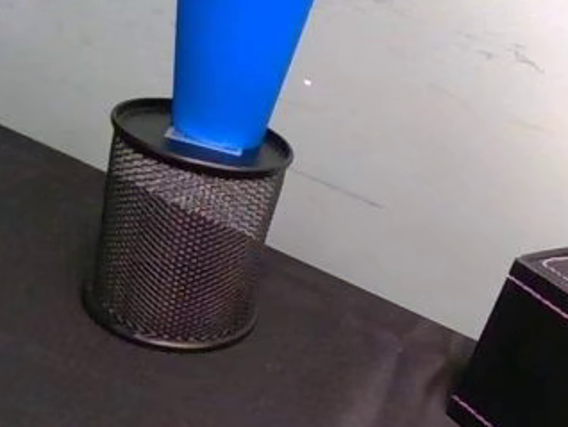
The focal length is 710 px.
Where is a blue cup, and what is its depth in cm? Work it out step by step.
Pixel: (242, 0)
Edges: (177, 33), (288, 67)
Size in the image = √((288 − 177)² + (67 − 33)²) = 116 px
Actual size ≈ 5.0 cm
Depth = focal length × actual size ÷ size in the image = 710 × 5.0 ÷ 116 = 30.6 cm
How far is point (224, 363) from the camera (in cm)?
34.7
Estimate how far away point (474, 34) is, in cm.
62.2
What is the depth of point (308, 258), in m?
0.764
